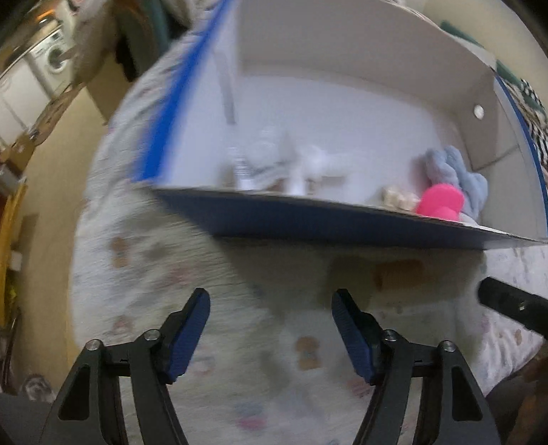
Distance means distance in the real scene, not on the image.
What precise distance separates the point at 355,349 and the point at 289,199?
66 mm

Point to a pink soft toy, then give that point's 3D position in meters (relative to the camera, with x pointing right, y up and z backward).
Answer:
[439, 203], at (0.136, 0.018, -0.143)

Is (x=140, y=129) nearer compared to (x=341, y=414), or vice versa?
(x=341, y=414)

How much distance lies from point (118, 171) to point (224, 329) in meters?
0.20

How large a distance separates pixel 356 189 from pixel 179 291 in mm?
172

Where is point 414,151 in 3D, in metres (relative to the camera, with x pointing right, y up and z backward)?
(0.160, 0.083, -0.204)

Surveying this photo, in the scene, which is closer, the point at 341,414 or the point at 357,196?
the point at 341,414

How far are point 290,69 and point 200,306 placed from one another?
26.4 centimetres

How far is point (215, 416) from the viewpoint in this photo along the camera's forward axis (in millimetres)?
109

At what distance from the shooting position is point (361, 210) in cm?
6.3

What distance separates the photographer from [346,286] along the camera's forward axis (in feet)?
0.53

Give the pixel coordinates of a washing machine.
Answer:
[53, 59]

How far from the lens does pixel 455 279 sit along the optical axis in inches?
6.61

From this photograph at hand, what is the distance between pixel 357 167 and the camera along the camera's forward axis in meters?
0.19

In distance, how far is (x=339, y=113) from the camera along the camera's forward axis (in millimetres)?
207

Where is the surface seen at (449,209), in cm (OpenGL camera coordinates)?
(14.5, 1.3, -13.8)

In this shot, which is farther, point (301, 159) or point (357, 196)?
point (357, 196)

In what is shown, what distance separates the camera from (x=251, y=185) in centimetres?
16.0

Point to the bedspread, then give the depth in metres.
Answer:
(202, 275), 0.156 metres

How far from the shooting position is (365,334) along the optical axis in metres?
0.07
